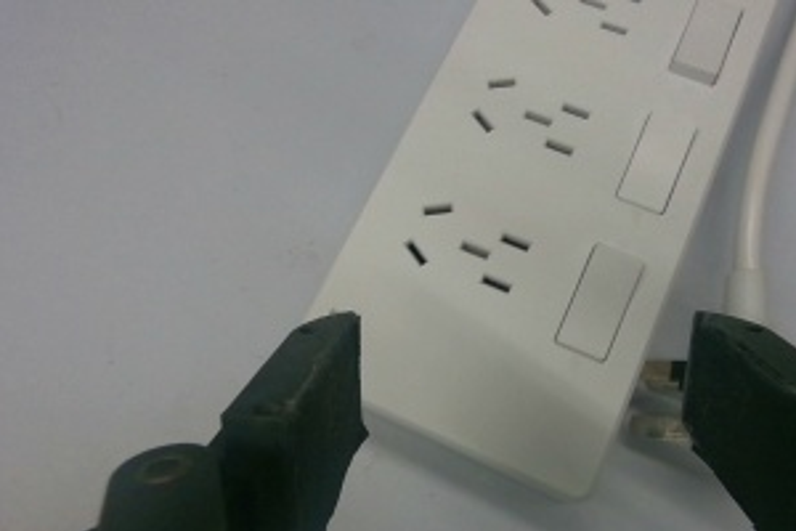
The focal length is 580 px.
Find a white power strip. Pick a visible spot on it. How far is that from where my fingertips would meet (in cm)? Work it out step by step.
Where the fingertips would meet: at (517, 351), depth ≈ 11.2 cm
White power strip: at (508, 261), depth ≈ 15.2 cm
Ahead = object depth − fingertip depth = 15.2 − 11.2 = 4.0 cm
Right of the fingertips ≈ 0.1 cm
Down from the fingertips ≈ -2.1 cm
Total distance = √(ahead² + right² + down²) = √(4.0² + 0.1² + (-2.1)²) = 4.5 cm
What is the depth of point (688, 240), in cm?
15.2
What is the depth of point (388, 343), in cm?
15.0
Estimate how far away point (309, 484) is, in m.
0.073
